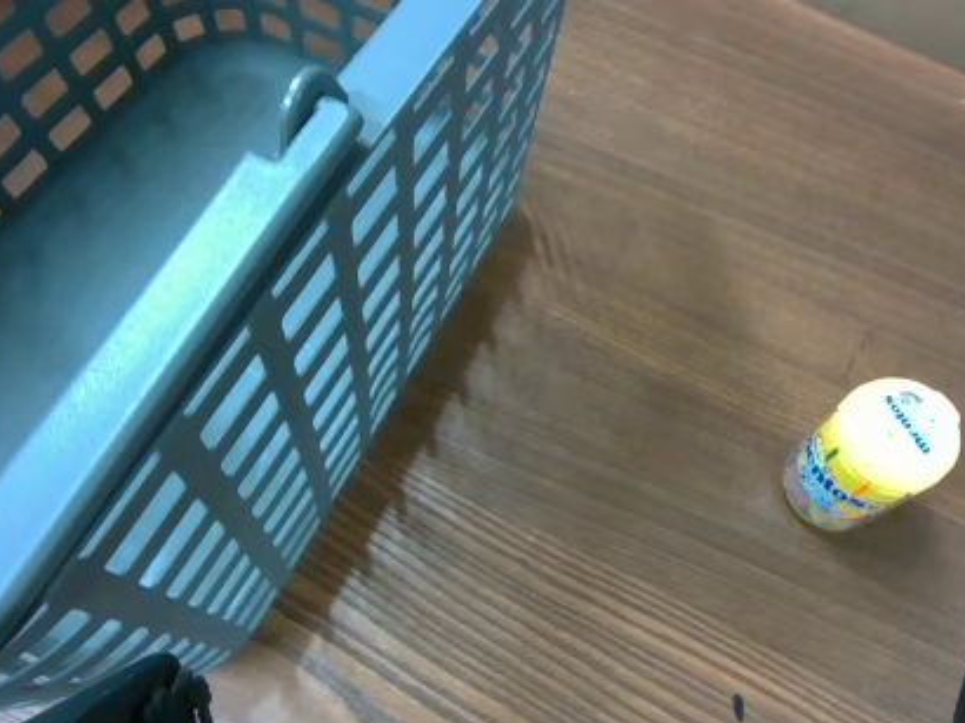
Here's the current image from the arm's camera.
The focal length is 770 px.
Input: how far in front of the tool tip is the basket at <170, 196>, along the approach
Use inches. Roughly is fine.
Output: 15 in forward.
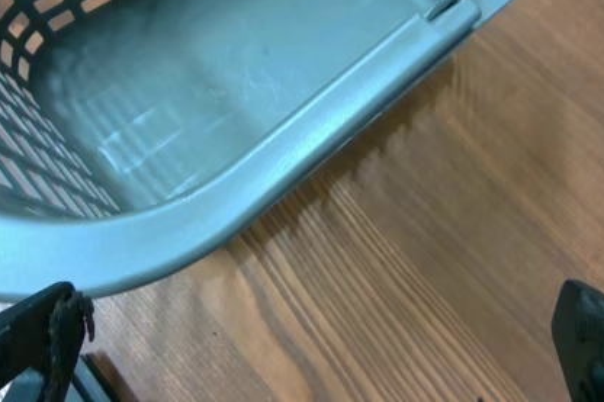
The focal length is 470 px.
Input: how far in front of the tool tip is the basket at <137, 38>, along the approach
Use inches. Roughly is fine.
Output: 14 in forward.
